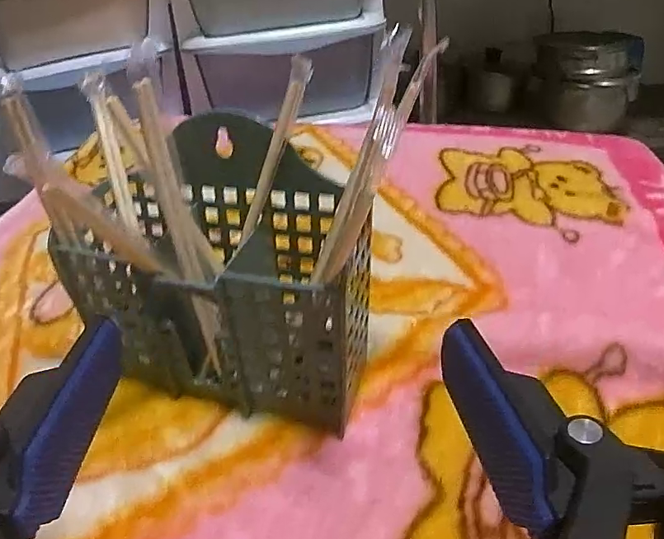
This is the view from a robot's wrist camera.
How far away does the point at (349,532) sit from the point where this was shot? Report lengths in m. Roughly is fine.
0.23
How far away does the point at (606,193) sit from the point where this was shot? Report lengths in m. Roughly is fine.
0.49
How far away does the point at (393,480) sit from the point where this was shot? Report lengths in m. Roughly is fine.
0.26
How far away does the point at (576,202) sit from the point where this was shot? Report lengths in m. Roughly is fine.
0.48
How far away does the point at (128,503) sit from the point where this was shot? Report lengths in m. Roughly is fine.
0.24
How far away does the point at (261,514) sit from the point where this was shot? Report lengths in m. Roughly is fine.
0.24
